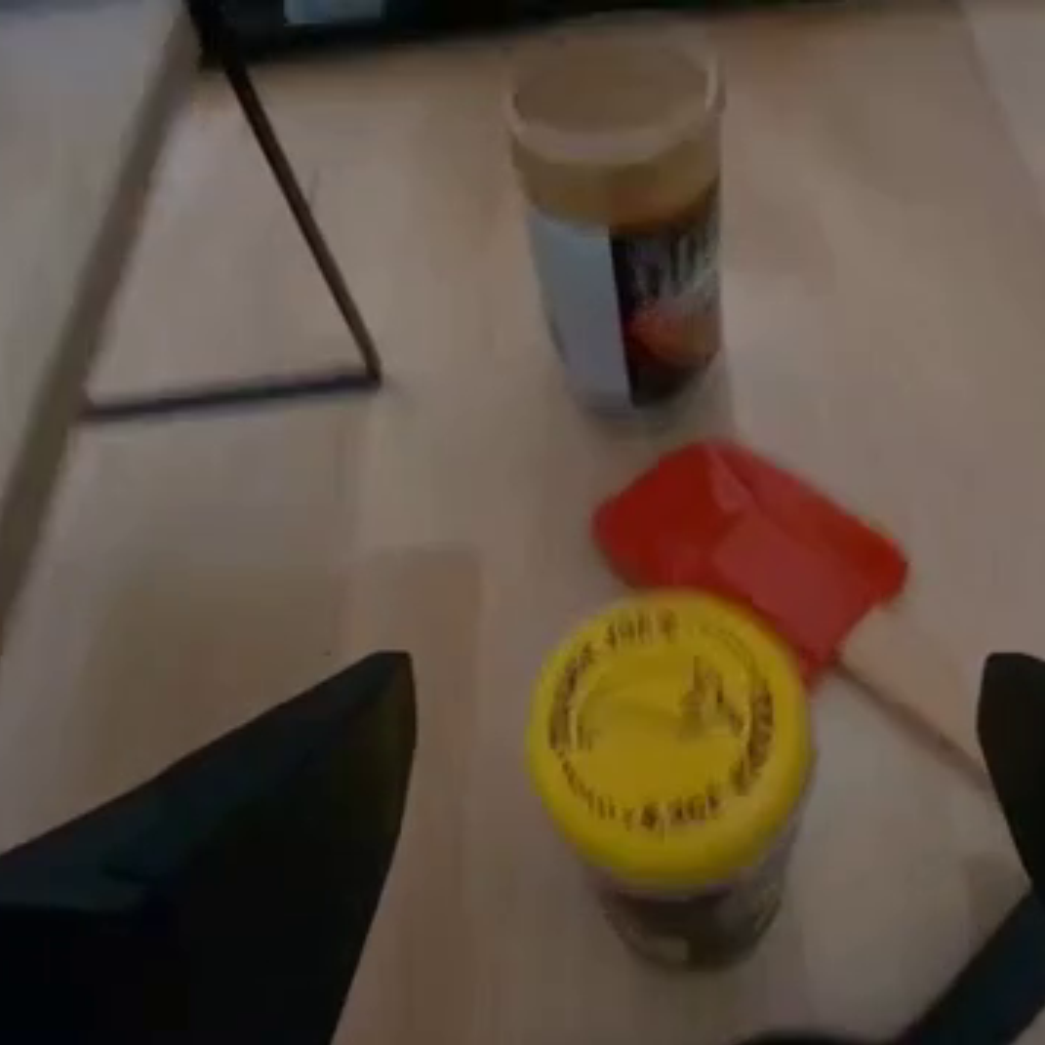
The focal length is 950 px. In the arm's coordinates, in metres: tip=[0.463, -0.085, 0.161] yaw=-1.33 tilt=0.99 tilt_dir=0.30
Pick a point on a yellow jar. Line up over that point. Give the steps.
Yellow jar: at (668, 744)
Going straight down, the gripper lands at: (710, 832)
Gap right in the picture ≈ -0.006 m
Gap up in the picture ≈ 0.013 m
Picture right, in the arm's axes = (cos(yaw), sin(yaw)) = (cos(-1.33), sin(-1.33)) = (0.238, -0.971)
Picture up, in the arm's axes = (-sin(yaw), cos(yaw)) = (0.971, 0.238)
Move = gap right × picture right + gap up × picture up = -0.006 × (0.238, -0.971) + 0.013 × (0.971, 0.238) = (0.011, 0.009) m
Target = tip + move = (0.463, -0.085) + (0.011, 0.009) = (0.474, -0.076) m
Distance to move = √(0.011² + 0.009²) = 0.014 m
Lined up before moving (within 0.02 m)? 0.014 < 0.02, so yes
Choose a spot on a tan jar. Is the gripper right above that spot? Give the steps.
Tan jar: at (619, 215)
Going straight down, the gripper lands at: (710, 832)
Gap right in the picture ≈ -0.015 m
Gap up in the picture ≈ 0.167 m
Picture right, in the arm's axes = (cos(yaw), sin(yaw)) = (cos(-1.33), sin(-1.33)) = (0.238, -0.971)
Picture up, in the arm's axes = (-sin(yaw), cos(yaw)) = (0.971, 0.238)
Move = gap right × picture right + gap up × picture up = -0.015 × (0.238, -0.971) + 0.167 × (0.971, 0.238) = (0.159, 0.054) m
Target = tip + move = (0.463, -0.085) + (0.159, 0.054) = (0.622, -0.031) m
Distance to move = √(0.159² + 0.054²) = 0.168 m
Lined up (within 0.02 m)? 0.168 ≥ 0.02, so no
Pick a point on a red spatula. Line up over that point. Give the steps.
Red spatula: at (753, 542)
Going straight down, the gripper lands at: (710, 832)
Gap right in the picture ≈ 0.018 m
Gap up in the picture ≈ 0.121 m
Picture right, in the arm's axes = (cos(yaw), sin(yaw)) = (cos(-1.33), sin(-1.33)) = (0.238, -0.971)
Picture up, in the arm's axes = (-sin(yaw), cos(yaw)) = (0.971, 0.238)
Move = gap right × picture right + gap up × picture up = 0.018 × (0.238, -0.971) + 0.121 × (0.971, 0.238) = (0.122, 0.011) m
Target = tip + move = (0.463, -0.085) + (0.122, 0.011) = (0.585, -0.074) m
Distance to move = √(0.122² + 0.011²) = 0.122 m
Lined up before moving (within 0.02 m)? 0.122 ≥ 0.02, so no
